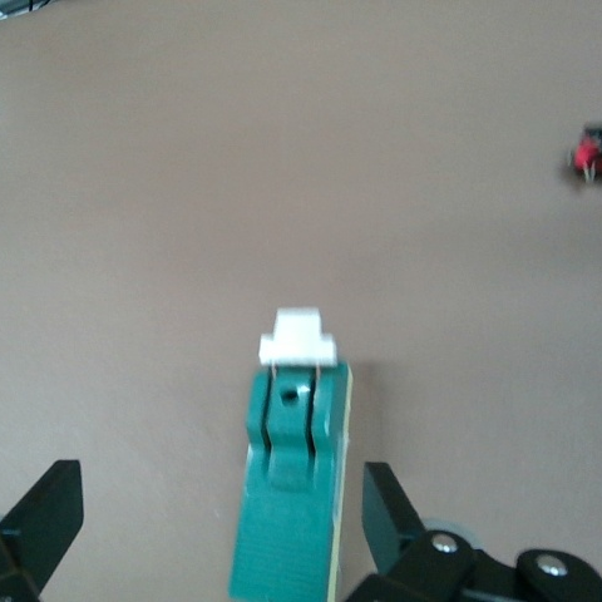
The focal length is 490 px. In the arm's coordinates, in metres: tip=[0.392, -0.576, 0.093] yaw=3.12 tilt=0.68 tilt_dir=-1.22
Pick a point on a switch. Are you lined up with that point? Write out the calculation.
Switch: at (292, 484)
Spot straight below the gripper: (276, 517)
Gap right in the picture ≈ 0.009 m
Gap up in the picture ≈ 0.013 m
Picture right, in the arm's axes = (cos(yaw), sin(yaw)) = (cos(3.12), sin(3.12)) = (-1.000, 0.022)
Picture up, in the arm's axes = (-sin(yaw), cos(yaw)) = (-0.022, -1.000)
Move = gap right · picture right + gap up · picture up = 0.009 · (-1.000, 0.022) + 0.013 · (-0.022, -1.000) = (-0.009, -0.013) m
New position = tip + move = (0.392, -0.576) + (-0.009, -0.013) = (0.383, -0.589) m
Length of the move = √((-0.009)² + (-0.013)²) = 0.016 m
Lined up (within 0.02 m)? 0.016 < 0.02, so yes
